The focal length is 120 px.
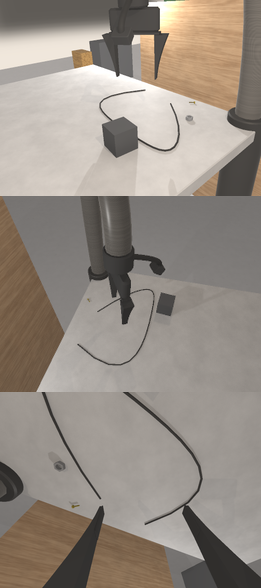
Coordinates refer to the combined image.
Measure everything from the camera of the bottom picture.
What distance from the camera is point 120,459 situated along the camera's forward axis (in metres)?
0.22

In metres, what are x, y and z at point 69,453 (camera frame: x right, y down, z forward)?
(-0.105, -0.063, 0.206)

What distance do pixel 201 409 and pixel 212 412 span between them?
0.02 metres

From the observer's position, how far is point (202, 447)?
0.20 metres

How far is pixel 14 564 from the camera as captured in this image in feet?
1.36

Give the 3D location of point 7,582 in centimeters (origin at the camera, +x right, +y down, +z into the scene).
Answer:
(-38.9, 29.2, 37.8)

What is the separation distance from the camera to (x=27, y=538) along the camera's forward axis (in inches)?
19.11

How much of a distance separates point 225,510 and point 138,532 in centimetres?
22.5

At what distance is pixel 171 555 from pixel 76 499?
7.171 feet

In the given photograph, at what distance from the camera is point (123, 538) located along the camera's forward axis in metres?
0.73

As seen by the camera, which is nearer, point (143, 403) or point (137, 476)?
point (143, 403)

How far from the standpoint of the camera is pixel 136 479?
241 millimetres

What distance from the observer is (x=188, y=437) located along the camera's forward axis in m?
0.20

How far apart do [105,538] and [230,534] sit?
0.56 m

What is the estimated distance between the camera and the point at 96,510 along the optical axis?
28.9 cm

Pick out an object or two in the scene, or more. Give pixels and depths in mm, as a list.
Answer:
- bolt (73,506): 275 mm
- nut (57,467): 221 mm

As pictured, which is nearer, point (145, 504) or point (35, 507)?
point (145, 504)
